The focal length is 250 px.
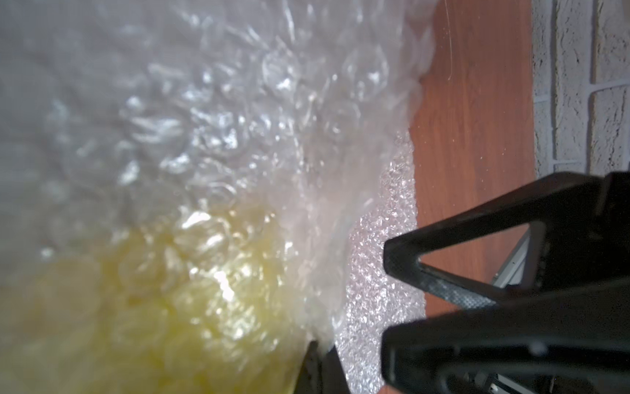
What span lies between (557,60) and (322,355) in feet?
1.909

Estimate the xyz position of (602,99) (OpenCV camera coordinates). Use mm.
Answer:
(470, -150, 388)

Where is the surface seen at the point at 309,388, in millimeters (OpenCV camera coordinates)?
(-2, 50, 68)

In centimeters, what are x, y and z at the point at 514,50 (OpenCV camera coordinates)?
(27.9, -19.1, 33.9)

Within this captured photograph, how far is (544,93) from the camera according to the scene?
0.431 metres

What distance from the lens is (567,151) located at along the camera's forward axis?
445 millimetres

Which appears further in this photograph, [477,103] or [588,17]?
[588,17]

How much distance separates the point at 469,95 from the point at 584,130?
0.336 metres

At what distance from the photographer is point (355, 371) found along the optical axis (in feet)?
0.645

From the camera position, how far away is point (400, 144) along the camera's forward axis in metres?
0.207

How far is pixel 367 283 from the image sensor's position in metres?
0.196

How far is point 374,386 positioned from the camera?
213 millimetres

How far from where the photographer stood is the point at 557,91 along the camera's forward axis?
421 mm

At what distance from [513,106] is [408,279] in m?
0.364

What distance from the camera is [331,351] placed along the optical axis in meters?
0.082

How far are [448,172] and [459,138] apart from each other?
0.129ft

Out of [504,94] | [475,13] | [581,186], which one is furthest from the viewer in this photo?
[504,94]

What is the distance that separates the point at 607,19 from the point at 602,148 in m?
0.187

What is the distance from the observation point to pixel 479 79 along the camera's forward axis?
280mm

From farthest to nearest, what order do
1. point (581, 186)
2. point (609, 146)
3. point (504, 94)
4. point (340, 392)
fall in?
point (609, 146) > point (504, 94) > point (581, 186) > point (340, 392)

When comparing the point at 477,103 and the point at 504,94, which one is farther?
the point at 504,94

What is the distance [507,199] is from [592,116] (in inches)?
19.60

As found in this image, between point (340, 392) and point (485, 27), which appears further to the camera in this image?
point (485, 27)
